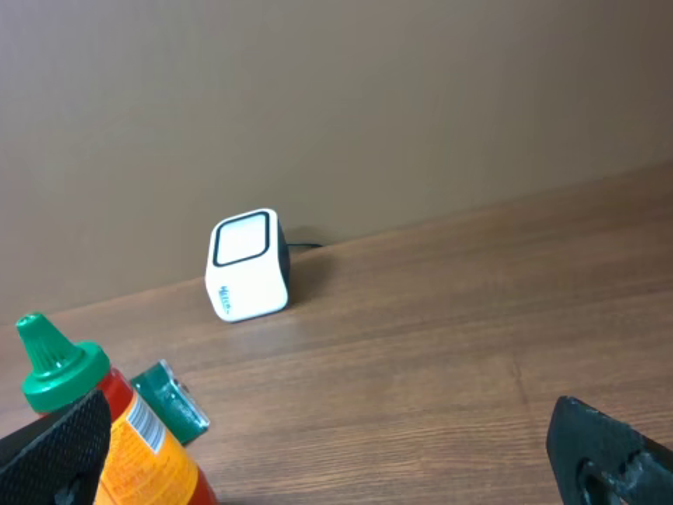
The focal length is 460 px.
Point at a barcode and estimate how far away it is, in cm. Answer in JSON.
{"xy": [145, 422], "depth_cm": 25.0}
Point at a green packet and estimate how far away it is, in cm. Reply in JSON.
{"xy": [163, 392], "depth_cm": 43.6}
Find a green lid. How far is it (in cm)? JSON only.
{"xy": [70, 365], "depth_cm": 21.8}
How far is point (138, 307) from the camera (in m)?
0.65
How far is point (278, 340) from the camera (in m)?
0.47
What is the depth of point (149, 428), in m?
0.25
